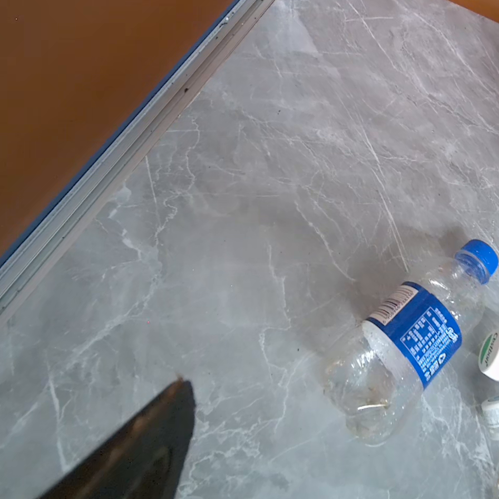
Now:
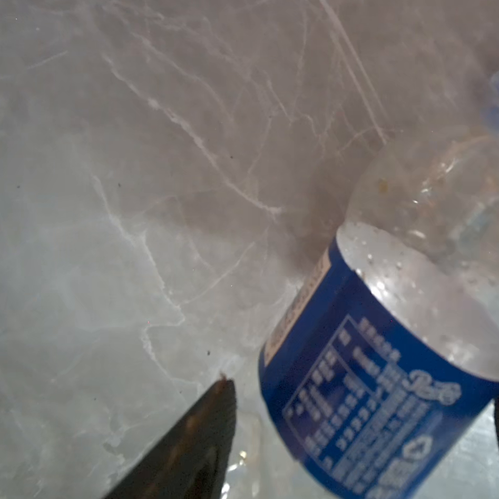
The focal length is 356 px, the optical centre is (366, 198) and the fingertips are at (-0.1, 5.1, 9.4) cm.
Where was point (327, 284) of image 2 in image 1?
[418, 297]
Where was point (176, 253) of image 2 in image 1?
[298, 290]
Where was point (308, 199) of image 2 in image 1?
[368, 278]
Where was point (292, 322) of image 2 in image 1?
[399, 309]
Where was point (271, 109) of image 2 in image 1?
[361, 239]
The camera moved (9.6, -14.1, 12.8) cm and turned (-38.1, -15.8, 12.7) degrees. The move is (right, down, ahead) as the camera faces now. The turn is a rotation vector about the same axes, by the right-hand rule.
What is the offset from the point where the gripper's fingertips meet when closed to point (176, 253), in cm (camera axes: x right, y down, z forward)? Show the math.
Match in image 1: (298, 290)
Lens distortion: small
With the camera's turn undone = (298, 290) rotated by (38.1, 15.8, -12.7) degrees = (394, 45)
Disparity in x = 394 - 176 = 218 px
Pixels from centre = 394 - 366 = 28 px
Depth = (focal length * move right - pixels from centre * move ahead) / disparity = (356 * 9.6 - 28 * 12.8) / 218 = (3417.6 - 358.4) / 218 = 3059.2 / 218 = 14.0 cm
Right of the camera ~ -7.5 cm
Down from the camera ~ 2.0 cm
From the fingertips = (right, down, depth) - fingertips = (-7.5, 2.0, 14.0) - (-0.1, 5.1, 9.4) = (-7.4, -3.1, 4.6) cm
Would closing now pinch that exact spot? no
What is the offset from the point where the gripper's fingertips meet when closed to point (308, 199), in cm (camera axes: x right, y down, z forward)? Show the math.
Match in image 1: (368, 278)
Lens distortion: small
With the camera's turn undone = (368, 278) rotated by (38.1, 15.8, -12.7) degrees = (467, 11)
Disparity in y = 11 - 199 = -188 px
Pixels from centre = 11 - 198 = -187 px
Depth = (focal length * move down - pixels from centre * move ahead) / disparity = (356 * (-14.1) - (-187) * 12.8) / (-188) = (-5019.6 - (-2393.6)) / (-188) = -2626 / (-188) = 14.0 cm
Right of the camera = (x - centre x) * depth / focal length = (308 - 366) * 14.0 / 356 = -2.3 cm
Down from the camera = (y - centre y) * depth / focal length = (199 - 198) * 14.0 / 356 = 0.0 cm
From the fingertips = (right, down, depth) - fingertips = (-2.3, 0.0, 14.0) - (-0.1, 5.1, 9.4) = (-2.2, -5.1, 4.6) cm
Would closing now pinch that exact spot? no
